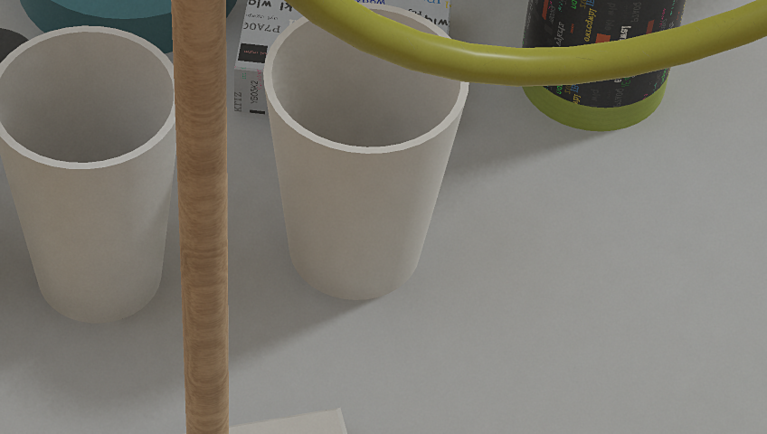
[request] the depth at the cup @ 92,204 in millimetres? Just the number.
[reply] 750
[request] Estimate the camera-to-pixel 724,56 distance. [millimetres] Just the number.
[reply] 927
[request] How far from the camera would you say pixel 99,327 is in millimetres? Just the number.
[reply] 817
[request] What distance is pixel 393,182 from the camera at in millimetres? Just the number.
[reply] 765
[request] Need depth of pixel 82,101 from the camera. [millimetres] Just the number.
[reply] 796
